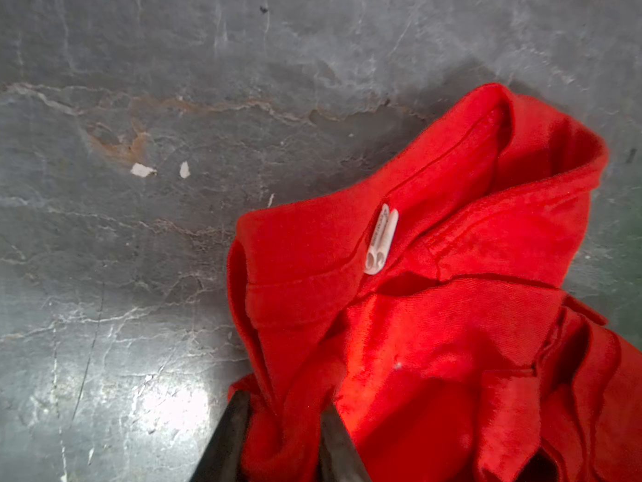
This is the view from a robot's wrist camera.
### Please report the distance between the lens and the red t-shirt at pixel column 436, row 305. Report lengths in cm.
14.0 cm

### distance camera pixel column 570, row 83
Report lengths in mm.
171 mm

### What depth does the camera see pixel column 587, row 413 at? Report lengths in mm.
151 mm

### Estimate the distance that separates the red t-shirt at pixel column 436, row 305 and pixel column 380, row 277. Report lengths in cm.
2.8 cm

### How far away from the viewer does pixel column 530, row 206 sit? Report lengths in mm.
147 mm

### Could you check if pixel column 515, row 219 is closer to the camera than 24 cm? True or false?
true

